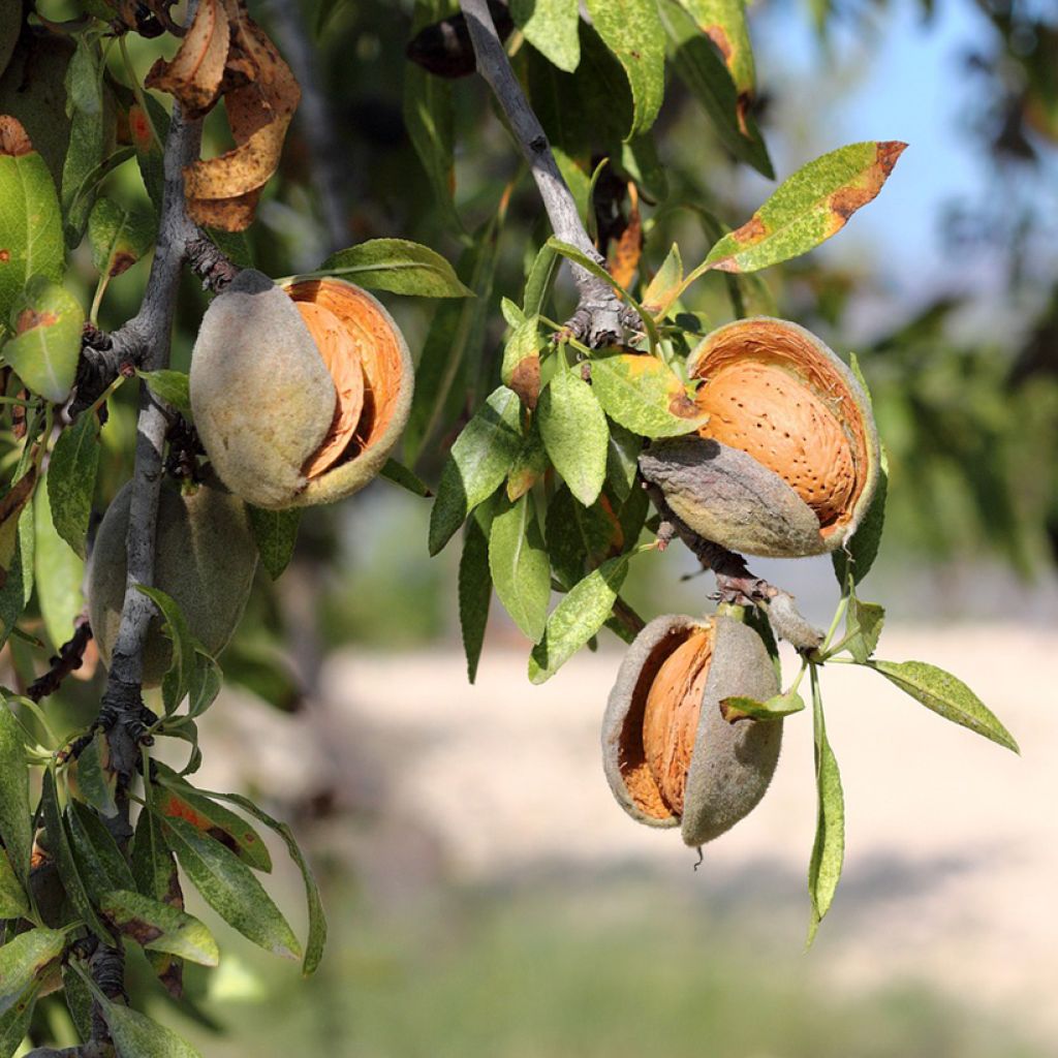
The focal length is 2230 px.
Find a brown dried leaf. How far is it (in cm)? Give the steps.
Location: (628, 245)
Endpoints: (621, 285), (634, 185)
Span in pixels = √((634 - 621)² + (285 - 185)²) = 101 px
Real span ≈ 2.0 cm
Distance = focal length · real span / span in pixels = 2230 · 2.0 / 101 = 44.2 cm
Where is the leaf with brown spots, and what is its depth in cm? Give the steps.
Location: (806, 209)
Endpoints: (688, 280), (904, 143)
Span in pixels = √((904 - 688)² + (280 - 143)²) = 256 px
Real span ≈ 4.1 cm
Distance = focal length · real span / span in pixels = 2230 · 4.1 / 256 = 35.7 cm
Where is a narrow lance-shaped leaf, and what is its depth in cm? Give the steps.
Location: (825, 819)
Endpoints: (809, 943), (813, 666)
Span in pixels = √((813 - 809)² + (943 - 666)²) = 277 px
Real span ≈ 4.3 cm
Distance = focal length · real span / span in pixels = 2230 · 4.3 / 277 = 34.6 cm
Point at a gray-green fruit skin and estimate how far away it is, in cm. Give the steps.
Location: (258, 392)
Endpoints: (246, 269), (273, 508)
Span in pixels = √((273 - 246)² + (508 - 269)²) = 241 px
Real span ≈ 3.6 cm
Distance = focal length · real span / span in pixels = 2230 · 3.6 / 241 = 33.3 cm
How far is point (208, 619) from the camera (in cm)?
35.9
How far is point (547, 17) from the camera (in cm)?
39.4
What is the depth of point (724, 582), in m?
0.354
